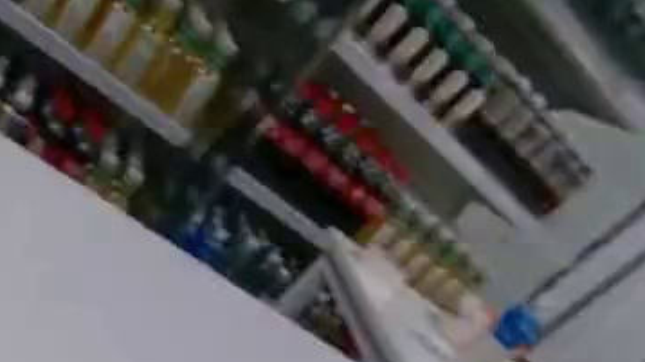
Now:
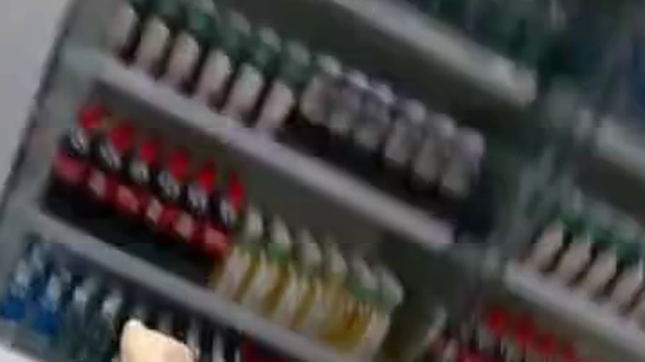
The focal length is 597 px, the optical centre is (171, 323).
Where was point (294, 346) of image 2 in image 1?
[110, 87]
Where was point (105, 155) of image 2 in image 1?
out of view
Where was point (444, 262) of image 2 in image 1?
[279, 13]
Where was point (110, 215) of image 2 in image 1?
out of view
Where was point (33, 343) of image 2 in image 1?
out of view
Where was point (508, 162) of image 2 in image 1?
out of view
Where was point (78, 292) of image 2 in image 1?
out of view
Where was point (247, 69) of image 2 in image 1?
out of view
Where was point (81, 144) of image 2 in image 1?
out of view
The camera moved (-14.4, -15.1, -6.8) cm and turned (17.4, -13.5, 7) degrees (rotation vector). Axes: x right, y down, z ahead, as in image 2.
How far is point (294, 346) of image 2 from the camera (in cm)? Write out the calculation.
Match in image 1: (110, 87)
Lens distortion: small
Corrected for the turn = (110, 87) rotated by (-17.4, 13.5, -7) degrees = (236, 280)
Disparity in y = 280 - 346 = -66 px
Pixels from centre = 280 - 323 = -43 px
Depth = (focal length · move down - pixels from centre · move ahead) / disparity = (597 · (-15.1) - (-43) · (-6.8)) / (-66) = (-9014.7 - 292.4) / (-66) = -9307.1 / (-66) = 141.0 cm
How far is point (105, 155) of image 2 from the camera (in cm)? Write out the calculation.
Match in image 1: out of view, so can't triangulate
Depth by eye ≈ 130.8 cm
